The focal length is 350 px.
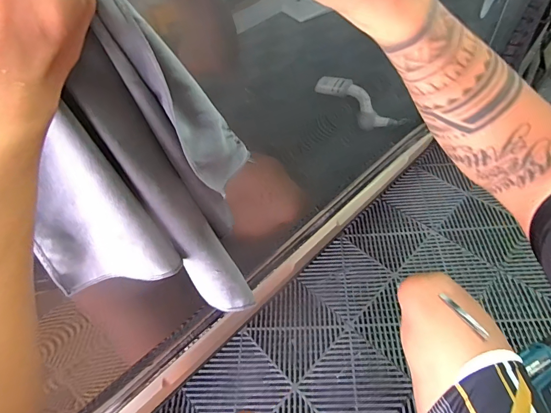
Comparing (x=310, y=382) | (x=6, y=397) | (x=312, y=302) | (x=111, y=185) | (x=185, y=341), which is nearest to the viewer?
(x=6, y=397)

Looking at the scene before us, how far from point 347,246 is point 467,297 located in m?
0.522

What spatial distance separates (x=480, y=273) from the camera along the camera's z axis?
0.988m

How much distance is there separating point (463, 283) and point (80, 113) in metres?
1.042

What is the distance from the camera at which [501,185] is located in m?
0.285

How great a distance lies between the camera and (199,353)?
0.654 m

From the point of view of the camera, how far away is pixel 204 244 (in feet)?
1.101

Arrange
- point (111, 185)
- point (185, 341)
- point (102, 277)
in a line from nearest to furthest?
point (111, 185)
point (102, 277)
point (185, 341)

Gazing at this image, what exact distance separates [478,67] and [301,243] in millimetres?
538

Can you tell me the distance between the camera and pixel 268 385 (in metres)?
0.897

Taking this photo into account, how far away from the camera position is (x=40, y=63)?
0.618ft

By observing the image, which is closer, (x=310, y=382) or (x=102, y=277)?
(x=102, y=277)

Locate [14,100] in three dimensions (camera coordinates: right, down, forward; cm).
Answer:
(-13.0, -5.3, 18.1)

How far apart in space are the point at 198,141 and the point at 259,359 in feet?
2.587

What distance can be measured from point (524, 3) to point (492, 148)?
885mm

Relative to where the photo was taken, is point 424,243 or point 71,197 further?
point 424,243

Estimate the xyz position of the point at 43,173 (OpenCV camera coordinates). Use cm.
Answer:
(-16.3, -2.3, 25.7)

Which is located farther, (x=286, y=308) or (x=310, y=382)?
(x=286, y=308)

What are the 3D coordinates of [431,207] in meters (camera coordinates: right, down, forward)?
(0.518, 0.004, 1.158)

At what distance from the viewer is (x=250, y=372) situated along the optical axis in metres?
0.928

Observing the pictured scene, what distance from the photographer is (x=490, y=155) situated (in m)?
0.265

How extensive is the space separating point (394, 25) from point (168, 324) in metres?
0.706

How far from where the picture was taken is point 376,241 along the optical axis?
1118 mm
